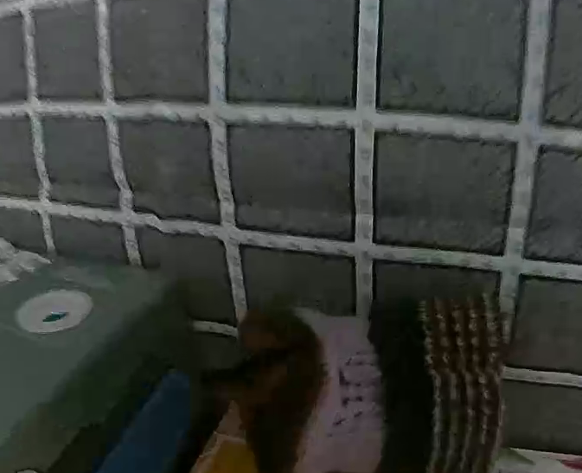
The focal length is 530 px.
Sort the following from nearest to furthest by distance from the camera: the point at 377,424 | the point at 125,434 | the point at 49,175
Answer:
the point at 125,434, the point at 377,424, the point at 49,175

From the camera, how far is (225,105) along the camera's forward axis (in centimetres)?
15.0

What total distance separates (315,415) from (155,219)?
3.62 inches

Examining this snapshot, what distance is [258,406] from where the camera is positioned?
0.123 metres

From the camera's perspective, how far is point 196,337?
7.60 inches

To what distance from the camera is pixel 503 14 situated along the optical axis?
0.113 m

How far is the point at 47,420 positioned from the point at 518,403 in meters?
0.141

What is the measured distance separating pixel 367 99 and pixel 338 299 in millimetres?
63

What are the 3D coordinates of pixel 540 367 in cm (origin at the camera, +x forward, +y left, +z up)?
(14.8, -7.6, -4.2)

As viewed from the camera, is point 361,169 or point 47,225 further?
point 47,225

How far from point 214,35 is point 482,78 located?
0.075 metres

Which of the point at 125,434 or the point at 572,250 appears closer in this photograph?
the point at 125,434

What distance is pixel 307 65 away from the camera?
0.137m

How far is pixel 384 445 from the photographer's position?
0.123 meters

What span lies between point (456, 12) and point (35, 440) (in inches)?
5.82

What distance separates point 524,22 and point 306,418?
0.107 meters

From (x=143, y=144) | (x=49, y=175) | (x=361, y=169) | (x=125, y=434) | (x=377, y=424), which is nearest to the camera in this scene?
(x=125, y=434)

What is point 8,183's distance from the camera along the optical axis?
0.202 m

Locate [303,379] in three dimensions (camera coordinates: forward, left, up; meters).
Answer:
(0.117, -0.002, -0.032)

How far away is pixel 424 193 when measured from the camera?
139 mm

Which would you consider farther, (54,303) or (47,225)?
(47,225)

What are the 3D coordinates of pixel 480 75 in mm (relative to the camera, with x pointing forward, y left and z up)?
(122, -46, 40)

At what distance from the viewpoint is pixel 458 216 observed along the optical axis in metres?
0.138
